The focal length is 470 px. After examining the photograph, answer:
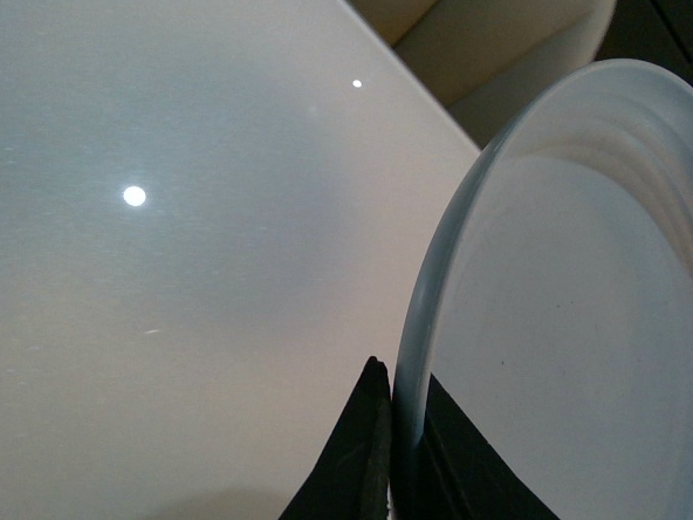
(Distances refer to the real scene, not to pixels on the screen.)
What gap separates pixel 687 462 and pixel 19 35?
439mm

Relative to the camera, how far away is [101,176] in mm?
313

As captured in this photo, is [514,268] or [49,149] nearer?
[514,268]

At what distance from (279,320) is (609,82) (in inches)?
10.73

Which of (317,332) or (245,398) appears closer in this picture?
(245,398)

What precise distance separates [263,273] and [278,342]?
2.14 inches

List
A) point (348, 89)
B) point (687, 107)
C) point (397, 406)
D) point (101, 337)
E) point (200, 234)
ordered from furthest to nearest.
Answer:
1. point (348, 89)
2. point (200, 234)
3. point (101, 337)
4. point (687, 107)
5. point (397, 406)

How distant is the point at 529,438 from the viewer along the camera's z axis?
132 mm

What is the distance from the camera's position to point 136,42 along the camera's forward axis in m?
0.363

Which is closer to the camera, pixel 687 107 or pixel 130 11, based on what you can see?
pixel 687 107

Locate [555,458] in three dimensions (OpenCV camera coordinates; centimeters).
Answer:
(6.3, 6.0, 13.8)

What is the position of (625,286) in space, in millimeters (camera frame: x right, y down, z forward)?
(101, 10, 166)

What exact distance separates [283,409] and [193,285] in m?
0.108

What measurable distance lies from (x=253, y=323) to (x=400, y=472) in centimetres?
27.1

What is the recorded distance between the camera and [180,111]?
1.203ft

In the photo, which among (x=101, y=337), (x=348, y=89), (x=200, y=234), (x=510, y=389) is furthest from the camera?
(x=348, y=89)

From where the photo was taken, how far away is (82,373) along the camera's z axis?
0.869ft

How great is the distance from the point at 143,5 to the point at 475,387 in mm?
401

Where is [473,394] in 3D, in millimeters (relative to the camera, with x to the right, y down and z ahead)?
(33, 35, 121)

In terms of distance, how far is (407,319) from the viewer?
0.294ft

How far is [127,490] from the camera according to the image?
26.0 centimetres

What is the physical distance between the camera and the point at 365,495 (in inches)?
2.47

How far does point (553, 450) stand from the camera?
13.7 centimetres
